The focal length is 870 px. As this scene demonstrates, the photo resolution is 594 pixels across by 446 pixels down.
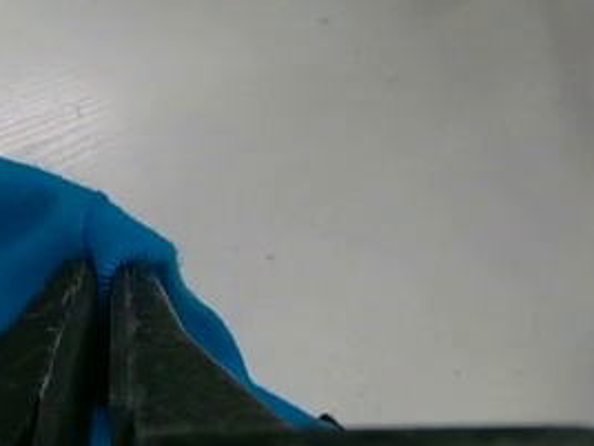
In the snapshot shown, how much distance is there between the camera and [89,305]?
0.403 ft

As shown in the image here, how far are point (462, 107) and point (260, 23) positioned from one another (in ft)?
0.380

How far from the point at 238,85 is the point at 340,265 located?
0.300 feet

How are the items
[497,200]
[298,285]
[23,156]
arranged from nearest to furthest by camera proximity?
[23,156] → [298,285] → [497,200]

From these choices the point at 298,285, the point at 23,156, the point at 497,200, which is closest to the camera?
the point at 23,156

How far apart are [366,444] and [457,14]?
18.48 inches

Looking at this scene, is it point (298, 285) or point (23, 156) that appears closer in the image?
point (23, 156)

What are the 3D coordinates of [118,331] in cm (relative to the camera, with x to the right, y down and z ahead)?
(-2.2, 1.4, 10.7)

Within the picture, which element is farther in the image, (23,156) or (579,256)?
(579,256)

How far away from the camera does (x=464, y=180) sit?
17.31 inches

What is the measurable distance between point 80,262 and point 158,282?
17mm

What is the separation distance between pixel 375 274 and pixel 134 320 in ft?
0.944

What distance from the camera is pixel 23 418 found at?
7.9 cm

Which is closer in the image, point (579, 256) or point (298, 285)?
point (298, 285)

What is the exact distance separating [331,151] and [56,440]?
1.083ft

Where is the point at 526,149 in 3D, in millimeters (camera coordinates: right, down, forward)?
(115, -38, 470)

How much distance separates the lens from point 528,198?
458 millimetres

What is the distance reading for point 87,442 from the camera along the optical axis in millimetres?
116

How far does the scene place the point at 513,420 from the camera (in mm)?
403

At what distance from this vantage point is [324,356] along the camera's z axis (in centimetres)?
36.5

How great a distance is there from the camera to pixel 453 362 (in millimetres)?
398

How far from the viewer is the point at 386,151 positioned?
1.382ft

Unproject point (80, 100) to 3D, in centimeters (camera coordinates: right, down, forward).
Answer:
(-8.9, -5.0, 34.6)
